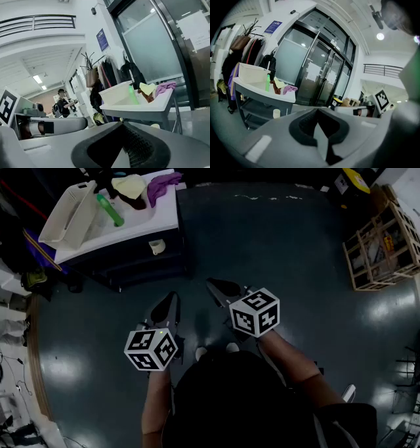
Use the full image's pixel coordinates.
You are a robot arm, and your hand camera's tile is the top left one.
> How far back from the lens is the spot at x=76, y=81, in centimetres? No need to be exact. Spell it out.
two hundred sixty-four centimetres
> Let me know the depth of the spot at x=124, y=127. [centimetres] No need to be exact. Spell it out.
ten centimetres
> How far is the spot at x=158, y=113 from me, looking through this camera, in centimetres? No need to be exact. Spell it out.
thirty-nine centimetres
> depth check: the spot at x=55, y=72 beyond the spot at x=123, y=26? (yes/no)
yes
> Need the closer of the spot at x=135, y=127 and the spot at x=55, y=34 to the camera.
the spot at x=135, y=127
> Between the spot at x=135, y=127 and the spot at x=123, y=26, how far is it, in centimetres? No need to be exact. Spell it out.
two hundred eight centimetres
